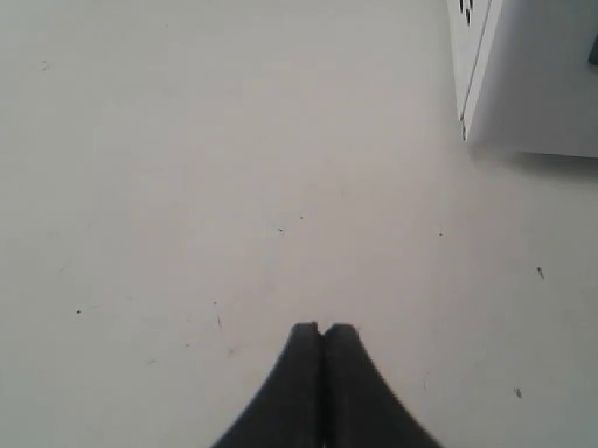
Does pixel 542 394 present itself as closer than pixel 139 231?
Yes

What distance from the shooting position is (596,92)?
12.36 inches

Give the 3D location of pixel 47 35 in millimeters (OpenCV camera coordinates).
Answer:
(-218, -164, 508)

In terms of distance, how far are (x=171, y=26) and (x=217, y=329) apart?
0.336 m

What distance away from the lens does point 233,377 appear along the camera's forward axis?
26.5 cm

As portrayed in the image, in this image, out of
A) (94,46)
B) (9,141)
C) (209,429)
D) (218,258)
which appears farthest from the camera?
(94,46)

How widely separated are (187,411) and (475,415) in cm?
12.4

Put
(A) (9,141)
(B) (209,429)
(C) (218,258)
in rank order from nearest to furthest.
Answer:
(B) (209,429)
(C) (218,258)
(A) (9,141)

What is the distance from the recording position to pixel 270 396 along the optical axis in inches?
3.46

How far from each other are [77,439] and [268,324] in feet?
0.310

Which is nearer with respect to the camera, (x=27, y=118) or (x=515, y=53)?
(x=515, y=53)

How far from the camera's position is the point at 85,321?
0.949 feet

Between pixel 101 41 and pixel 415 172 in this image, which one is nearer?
pixel 415 172

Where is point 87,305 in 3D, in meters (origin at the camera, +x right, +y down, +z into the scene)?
(-0.107, 0.041, 0.297)

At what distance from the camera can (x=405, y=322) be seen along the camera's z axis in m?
0.283

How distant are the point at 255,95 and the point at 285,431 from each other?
1.239ft

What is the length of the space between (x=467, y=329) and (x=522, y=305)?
3.4 centimetres

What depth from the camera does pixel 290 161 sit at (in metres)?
0.375

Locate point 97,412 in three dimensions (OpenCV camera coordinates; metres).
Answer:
(-0.087, 0.081, 0.255)

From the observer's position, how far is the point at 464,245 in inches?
12.53

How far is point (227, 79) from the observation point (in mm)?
449

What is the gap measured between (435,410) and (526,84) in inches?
7.16

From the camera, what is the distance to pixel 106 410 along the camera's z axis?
25.5 cm
